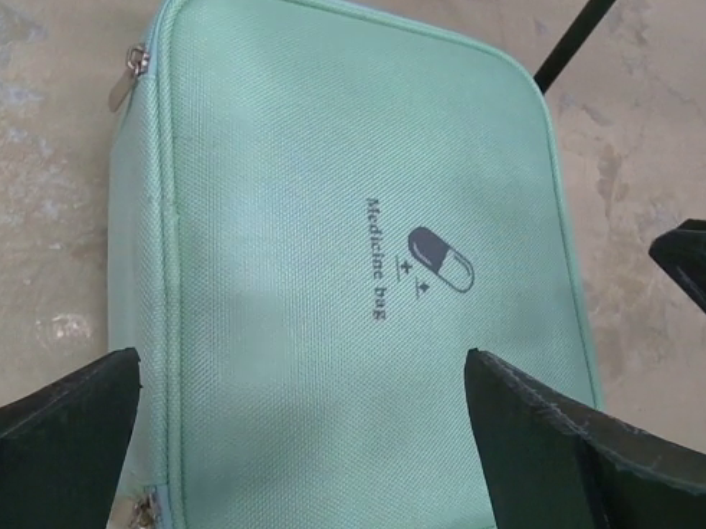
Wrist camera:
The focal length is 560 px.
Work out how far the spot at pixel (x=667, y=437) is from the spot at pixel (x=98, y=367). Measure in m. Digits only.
0.485
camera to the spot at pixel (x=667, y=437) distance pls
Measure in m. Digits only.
0.469
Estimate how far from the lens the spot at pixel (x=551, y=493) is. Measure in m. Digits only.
0.095
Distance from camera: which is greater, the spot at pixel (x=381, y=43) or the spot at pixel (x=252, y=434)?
spot at pixel (x=381, y=43)
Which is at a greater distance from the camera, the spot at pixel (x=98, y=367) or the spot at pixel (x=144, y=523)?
spot at pixel (x=144, y=523)
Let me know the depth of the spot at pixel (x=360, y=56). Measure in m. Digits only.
0.260
